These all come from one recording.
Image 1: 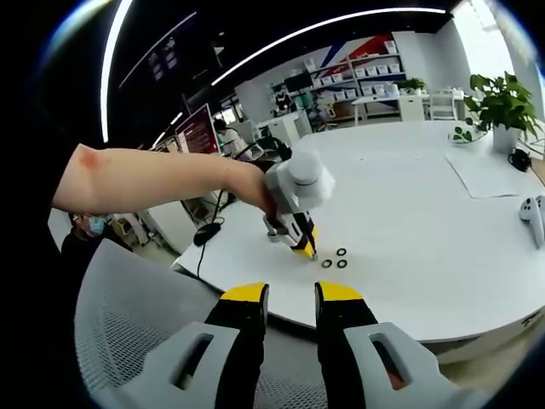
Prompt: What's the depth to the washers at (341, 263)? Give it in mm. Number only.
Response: 305

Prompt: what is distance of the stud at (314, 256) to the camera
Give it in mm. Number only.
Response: 336

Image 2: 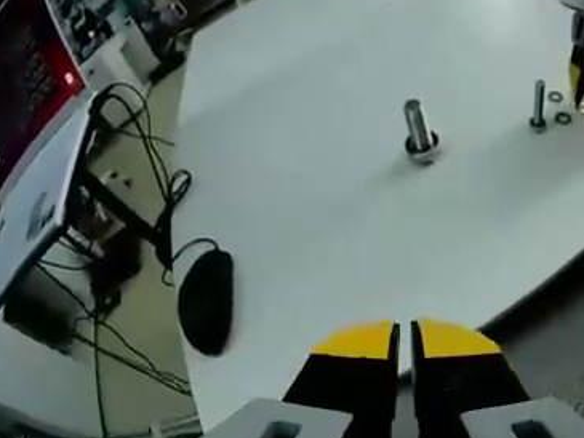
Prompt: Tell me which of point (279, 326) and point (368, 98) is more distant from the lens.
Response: point (368, 98)

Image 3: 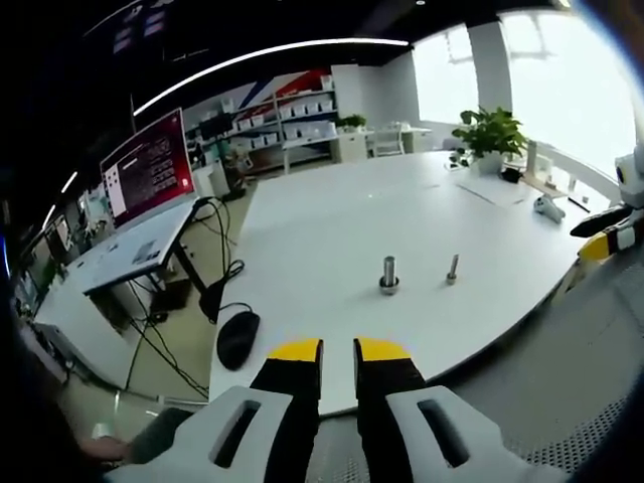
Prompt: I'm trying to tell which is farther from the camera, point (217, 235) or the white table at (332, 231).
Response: point (217, 235)

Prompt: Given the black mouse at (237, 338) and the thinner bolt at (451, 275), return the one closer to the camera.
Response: black mouse

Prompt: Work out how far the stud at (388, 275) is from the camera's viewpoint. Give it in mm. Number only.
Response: 338

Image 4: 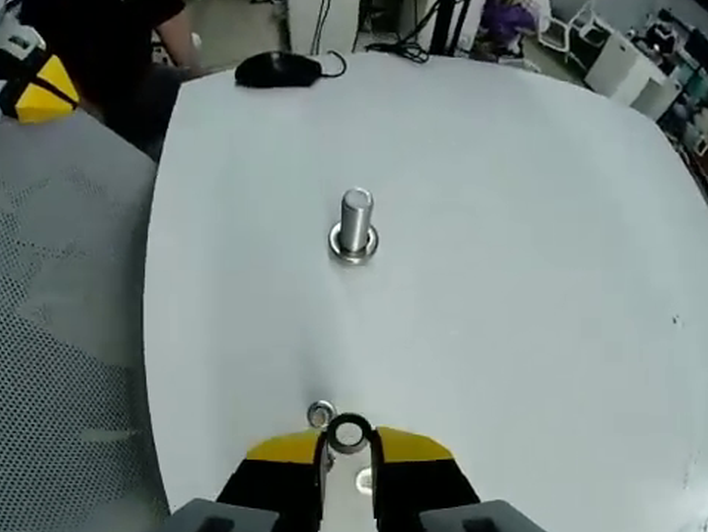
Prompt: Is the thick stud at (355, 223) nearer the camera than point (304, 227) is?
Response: yep

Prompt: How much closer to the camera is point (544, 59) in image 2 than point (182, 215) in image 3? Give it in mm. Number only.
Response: 63

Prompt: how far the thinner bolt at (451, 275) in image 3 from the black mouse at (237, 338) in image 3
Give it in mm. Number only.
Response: 377

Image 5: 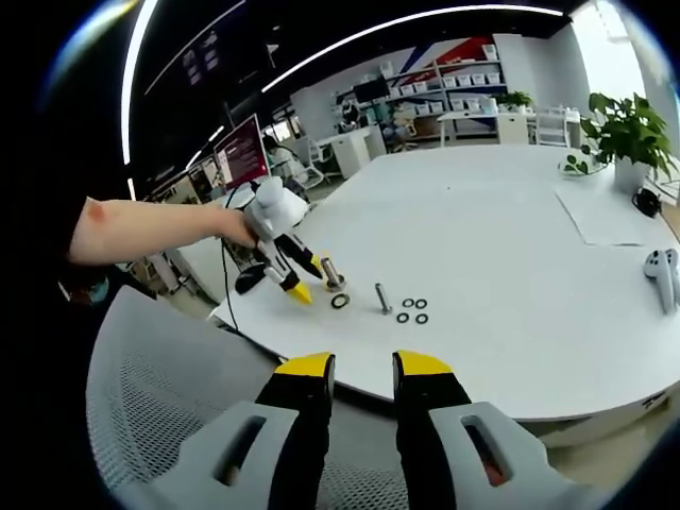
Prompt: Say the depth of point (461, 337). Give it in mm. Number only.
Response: 259

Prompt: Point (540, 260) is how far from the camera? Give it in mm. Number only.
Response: 294

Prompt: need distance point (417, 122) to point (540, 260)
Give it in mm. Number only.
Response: 5356

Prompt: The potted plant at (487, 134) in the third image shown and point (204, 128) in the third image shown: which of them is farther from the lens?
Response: point (204, 128) in the third image shown

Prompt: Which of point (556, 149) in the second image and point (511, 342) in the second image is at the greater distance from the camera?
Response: point (556, 149) in the second image

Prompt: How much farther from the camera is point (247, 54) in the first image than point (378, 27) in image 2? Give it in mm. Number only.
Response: 2853

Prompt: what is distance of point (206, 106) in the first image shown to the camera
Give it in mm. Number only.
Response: 644

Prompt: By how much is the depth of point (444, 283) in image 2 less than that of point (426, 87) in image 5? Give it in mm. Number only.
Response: 3737

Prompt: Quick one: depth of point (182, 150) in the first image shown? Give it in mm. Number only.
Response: 874

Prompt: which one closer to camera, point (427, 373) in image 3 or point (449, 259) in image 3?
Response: point (427, 373) in image 3

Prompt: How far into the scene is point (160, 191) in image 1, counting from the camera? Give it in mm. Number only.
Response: 181

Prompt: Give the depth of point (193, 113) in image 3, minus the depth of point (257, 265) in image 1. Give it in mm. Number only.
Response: 3506

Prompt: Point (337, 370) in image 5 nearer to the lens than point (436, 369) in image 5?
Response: nope

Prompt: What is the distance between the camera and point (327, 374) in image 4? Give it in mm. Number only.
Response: 202

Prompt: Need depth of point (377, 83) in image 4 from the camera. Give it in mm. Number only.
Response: 349

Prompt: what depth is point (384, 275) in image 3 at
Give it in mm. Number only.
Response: 342

